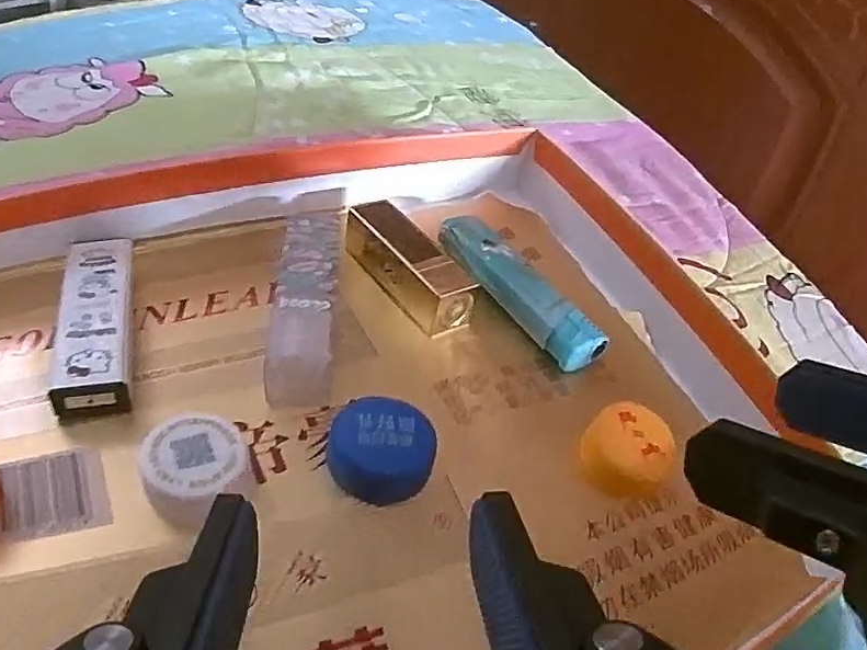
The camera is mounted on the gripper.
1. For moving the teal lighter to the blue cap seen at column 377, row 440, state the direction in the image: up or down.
Down.
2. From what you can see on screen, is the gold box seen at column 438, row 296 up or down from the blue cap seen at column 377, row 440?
Up.
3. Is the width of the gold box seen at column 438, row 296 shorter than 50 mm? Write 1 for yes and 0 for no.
1
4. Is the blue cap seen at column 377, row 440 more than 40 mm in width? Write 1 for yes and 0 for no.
0
